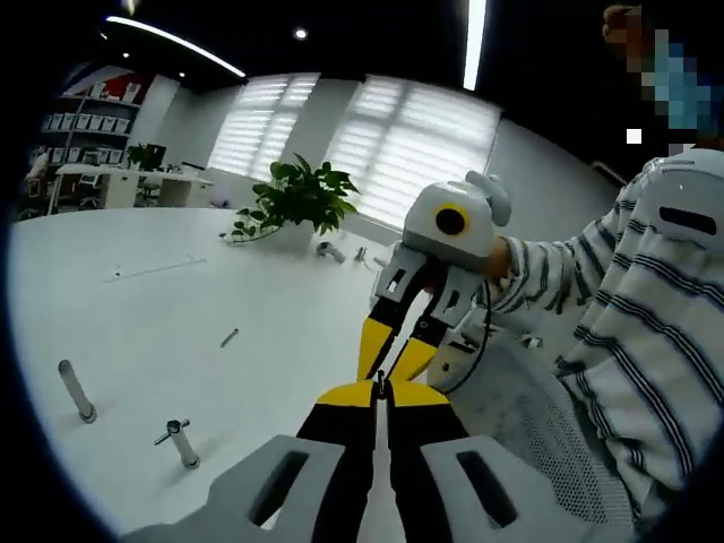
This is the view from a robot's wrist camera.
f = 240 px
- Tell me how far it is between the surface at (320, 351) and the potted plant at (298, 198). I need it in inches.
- about 23.5 inches
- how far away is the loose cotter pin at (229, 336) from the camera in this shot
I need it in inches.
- about 11.9 inches
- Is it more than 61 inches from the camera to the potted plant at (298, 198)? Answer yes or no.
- no
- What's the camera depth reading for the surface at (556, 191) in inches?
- about 75.2 inches
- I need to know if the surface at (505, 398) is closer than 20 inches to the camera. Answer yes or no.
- yes
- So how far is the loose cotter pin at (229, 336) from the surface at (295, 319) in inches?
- about 5.8 inches
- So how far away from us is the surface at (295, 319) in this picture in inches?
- about 17.0 inches
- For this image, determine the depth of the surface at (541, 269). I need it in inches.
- about 10.5 inches
